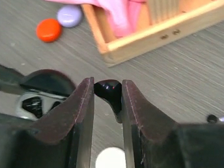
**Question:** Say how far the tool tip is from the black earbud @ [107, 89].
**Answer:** 1.2 centimetres

